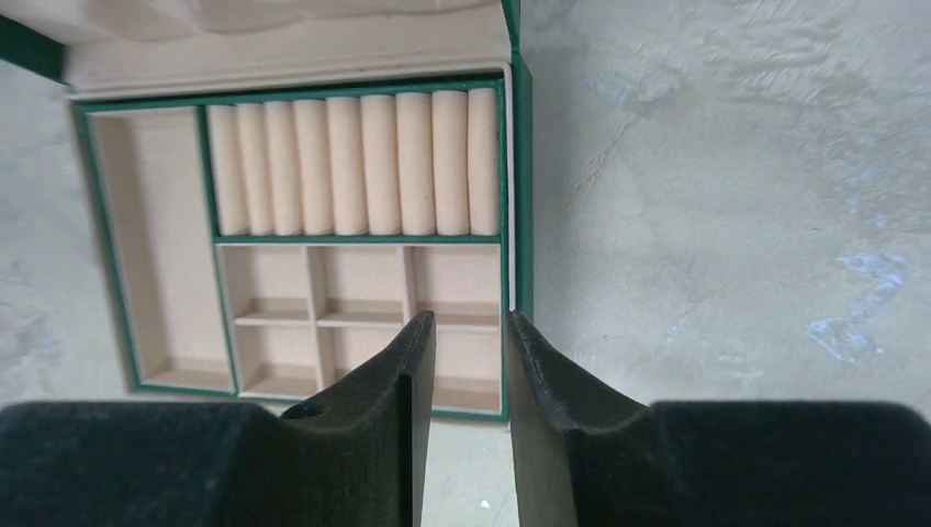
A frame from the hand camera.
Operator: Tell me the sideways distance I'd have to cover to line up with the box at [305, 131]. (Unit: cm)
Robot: 7.6 to the left
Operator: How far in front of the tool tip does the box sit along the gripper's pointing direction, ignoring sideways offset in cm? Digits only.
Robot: 10.6
